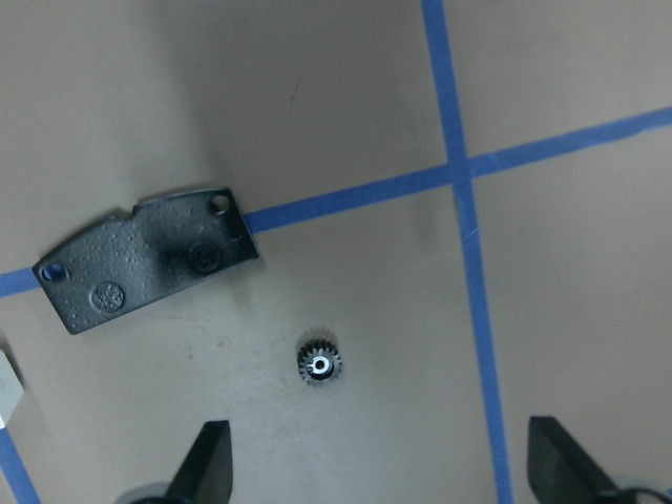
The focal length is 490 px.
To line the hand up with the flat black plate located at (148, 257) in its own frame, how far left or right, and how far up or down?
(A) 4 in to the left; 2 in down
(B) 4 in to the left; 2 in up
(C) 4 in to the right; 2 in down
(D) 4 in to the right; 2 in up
B
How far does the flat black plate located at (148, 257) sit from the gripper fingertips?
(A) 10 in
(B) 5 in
B
